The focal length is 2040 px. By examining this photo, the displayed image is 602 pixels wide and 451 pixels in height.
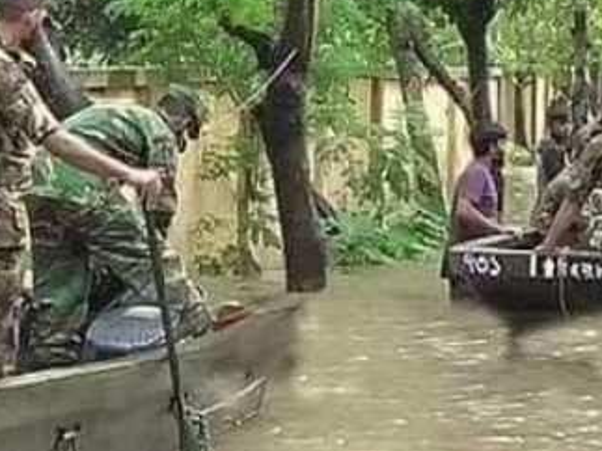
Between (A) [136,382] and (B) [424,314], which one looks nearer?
(A) [136,382]

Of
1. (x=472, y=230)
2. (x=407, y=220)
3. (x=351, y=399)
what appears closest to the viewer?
(x=351, y=399)

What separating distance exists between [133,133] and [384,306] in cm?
675

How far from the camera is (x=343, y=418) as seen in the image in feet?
34.9

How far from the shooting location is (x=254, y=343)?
32.1 feet

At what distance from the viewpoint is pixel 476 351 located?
43.1 feet

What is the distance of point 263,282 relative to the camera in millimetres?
16487

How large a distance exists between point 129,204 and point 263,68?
647 cm

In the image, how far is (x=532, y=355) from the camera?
12.8m

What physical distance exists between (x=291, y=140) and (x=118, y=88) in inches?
54.1

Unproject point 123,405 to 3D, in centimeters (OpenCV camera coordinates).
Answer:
(-72, 73, 823)

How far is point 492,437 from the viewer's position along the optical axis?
33.5 ft

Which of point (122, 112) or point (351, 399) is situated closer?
point (122, 112)

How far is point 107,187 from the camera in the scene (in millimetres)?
8734

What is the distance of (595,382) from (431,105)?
12757 mm

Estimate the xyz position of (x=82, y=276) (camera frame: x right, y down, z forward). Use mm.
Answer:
(-951, 224, 8877)

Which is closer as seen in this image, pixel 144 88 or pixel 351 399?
pixel 351 399

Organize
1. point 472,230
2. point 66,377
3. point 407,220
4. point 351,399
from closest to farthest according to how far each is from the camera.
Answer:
point 66,377 < point 351,399 < point 472,230 < point 407,220

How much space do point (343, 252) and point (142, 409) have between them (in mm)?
9584

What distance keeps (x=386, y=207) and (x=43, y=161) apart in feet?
35.2

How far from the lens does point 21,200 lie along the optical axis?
8.29 m

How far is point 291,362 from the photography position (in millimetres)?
10966

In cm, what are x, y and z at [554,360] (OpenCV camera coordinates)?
(155, 83, 1260)
